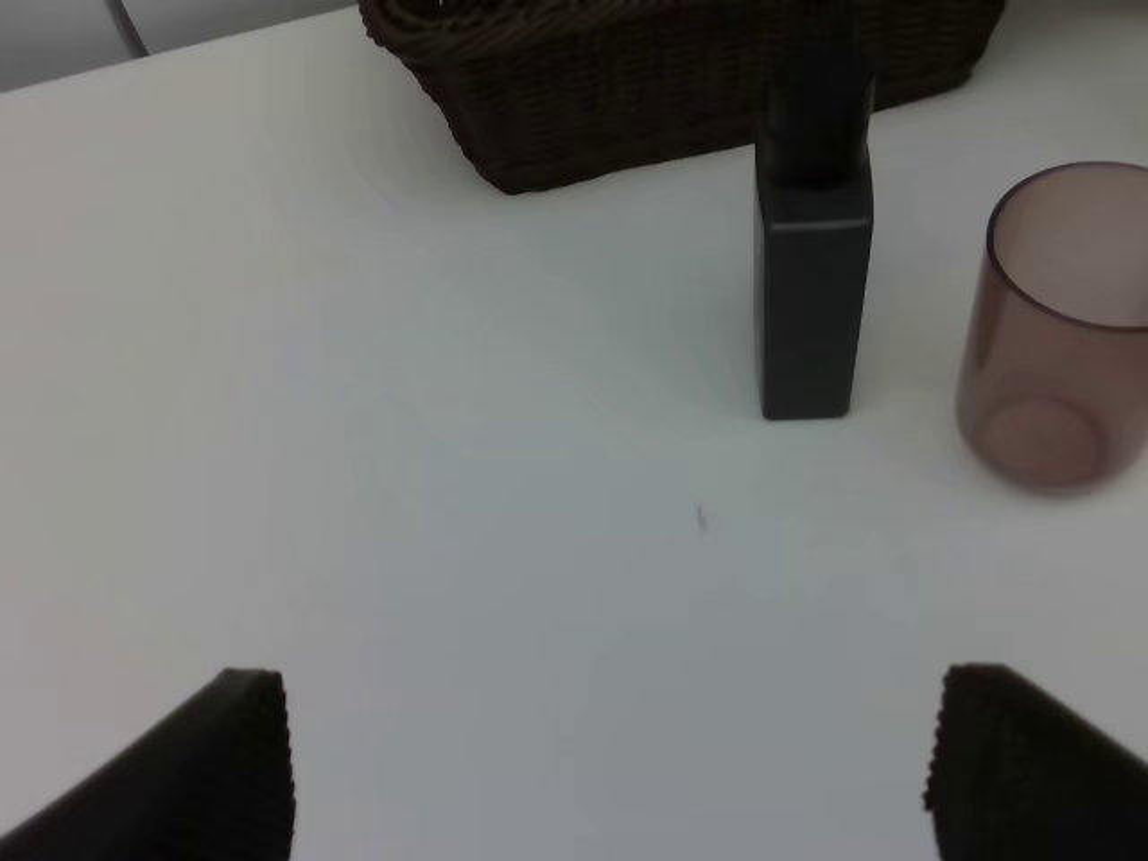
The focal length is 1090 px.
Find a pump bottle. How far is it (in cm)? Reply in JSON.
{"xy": [817, 289], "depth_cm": 36.3}
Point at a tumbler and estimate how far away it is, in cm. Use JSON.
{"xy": [1059, 330], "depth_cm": 31.5}
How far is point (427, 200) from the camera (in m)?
0.520
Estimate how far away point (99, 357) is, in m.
0.483
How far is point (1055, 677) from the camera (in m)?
0.356
